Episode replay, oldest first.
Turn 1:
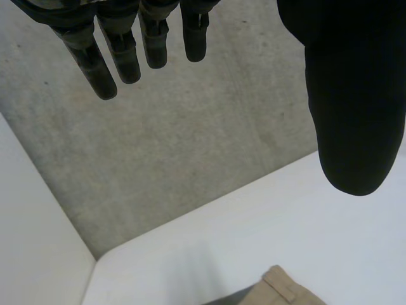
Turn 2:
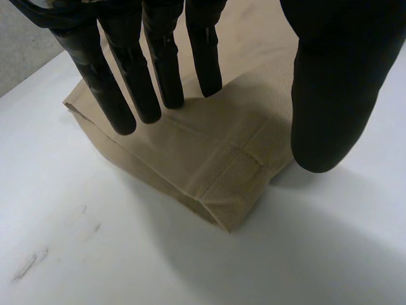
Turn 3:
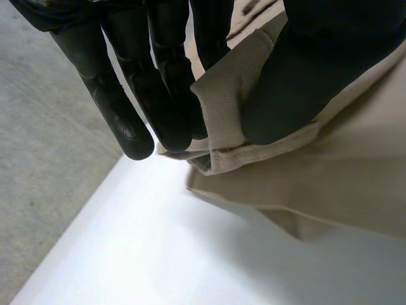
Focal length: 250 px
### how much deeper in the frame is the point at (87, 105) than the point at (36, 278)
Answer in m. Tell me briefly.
0.104 meters, approximately.

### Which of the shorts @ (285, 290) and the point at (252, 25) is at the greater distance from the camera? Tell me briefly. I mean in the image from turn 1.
Looks like the point at (252, 25).

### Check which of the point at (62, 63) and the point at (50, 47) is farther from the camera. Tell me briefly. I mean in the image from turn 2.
Looks like the point at (50, 47).

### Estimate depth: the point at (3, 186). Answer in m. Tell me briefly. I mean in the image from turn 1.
Roughly 0.509 meters from the viewpoint.

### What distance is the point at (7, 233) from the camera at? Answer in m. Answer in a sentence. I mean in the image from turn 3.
It's roughly 0.555 meters from the lens.

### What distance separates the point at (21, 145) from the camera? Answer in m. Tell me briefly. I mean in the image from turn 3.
0.567 meters.

